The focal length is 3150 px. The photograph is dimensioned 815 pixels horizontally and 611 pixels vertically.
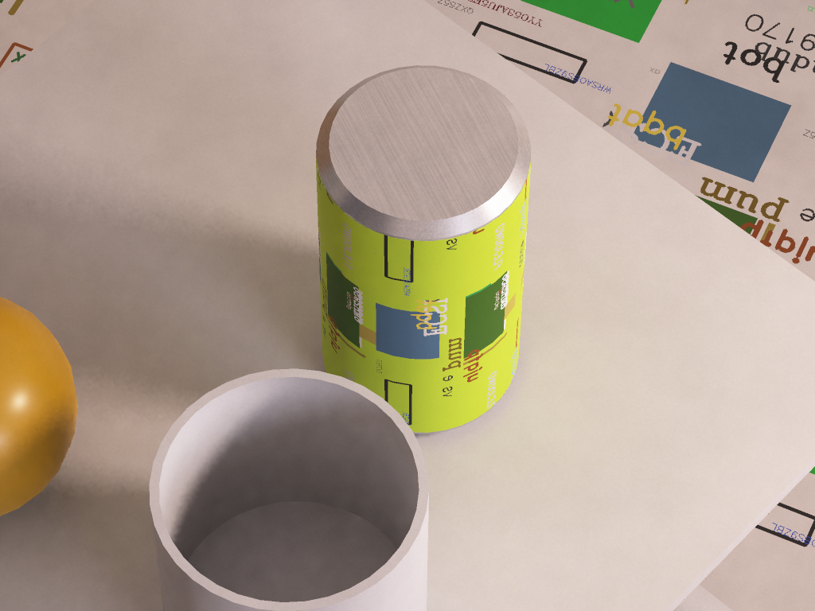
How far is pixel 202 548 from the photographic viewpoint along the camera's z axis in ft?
3.35

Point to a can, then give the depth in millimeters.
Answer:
(423, 242), 950 millimeters

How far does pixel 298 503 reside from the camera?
102.9 cm

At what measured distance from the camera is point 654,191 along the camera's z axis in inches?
43.45

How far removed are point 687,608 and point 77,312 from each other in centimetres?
34.0

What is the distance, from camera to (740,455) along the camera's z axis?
41.14 inches

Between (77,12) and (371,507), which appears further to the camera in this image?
(77,12)

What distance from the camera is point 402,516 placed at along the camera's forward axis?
1.00 meters

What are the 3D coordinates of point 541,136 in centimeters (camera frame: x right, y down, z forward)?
(4.7, -6.0, 111.6)

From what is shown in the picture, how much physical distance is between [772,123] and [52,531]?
2.660 ft

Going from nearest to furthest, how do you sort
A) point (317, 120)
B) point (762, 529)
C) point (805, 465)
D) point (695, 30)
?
point (805, 465) < point (317, 120) < point (762, 529) < point (695, 30)

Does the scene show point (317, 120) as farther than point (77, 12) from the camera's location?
No

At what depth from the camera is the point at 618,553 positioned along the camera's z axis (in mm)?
1025

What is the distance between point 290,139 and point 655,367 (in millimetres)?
157

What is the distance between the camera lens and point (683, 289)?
1.08 metres

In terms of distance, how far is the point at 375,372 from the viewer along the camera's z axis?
3.342 ft

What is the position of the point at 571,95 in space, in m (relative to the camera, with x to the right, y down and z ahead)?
(0.092, -0.117, 1.763)

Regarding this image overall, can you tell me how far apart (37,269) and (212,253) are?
6.0 cm
